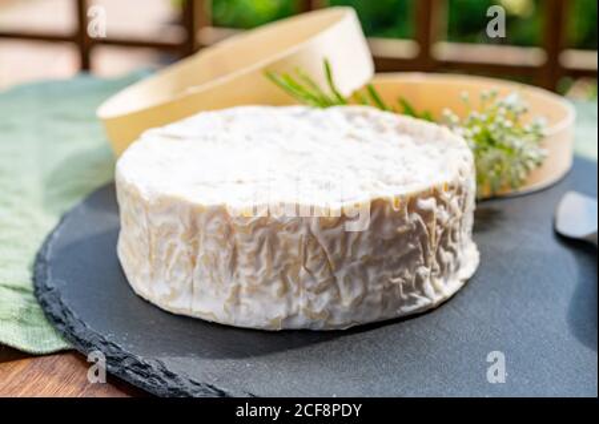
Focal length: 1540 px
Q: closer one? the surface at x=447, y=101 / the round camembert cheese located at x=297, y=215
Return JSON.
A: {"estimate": "round camembert cheese located at x=297, y=215"}
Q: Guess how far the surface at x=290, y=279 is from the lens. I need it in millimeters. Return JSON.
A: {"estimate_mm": 463}
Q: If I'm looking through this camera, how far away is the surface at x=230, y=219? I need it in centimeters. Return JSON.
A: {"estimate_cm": 46.0}
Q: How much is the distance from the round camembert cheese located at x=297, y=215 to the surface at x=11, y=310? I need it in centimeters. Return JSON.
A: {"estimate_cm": 9.6}
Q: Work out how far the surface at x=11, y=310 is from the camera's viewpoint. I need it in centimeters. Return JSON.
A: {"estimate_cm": 47.9}
